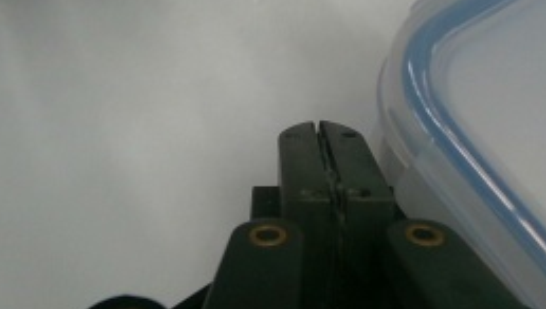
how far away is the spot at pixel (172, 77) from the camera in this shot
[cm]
~14.7 centimeters

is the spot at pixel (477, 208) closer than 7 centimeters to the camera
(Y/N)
N

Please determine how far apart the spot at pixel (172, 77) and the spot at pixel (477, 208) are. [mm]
~97 millimeters

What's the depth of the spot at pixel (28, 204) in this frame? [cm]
~12.9 centimeters

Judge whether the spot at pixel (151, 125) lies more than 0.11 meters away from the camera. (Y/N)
Y

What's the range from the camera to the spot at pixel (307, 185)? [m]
~0.083 meters

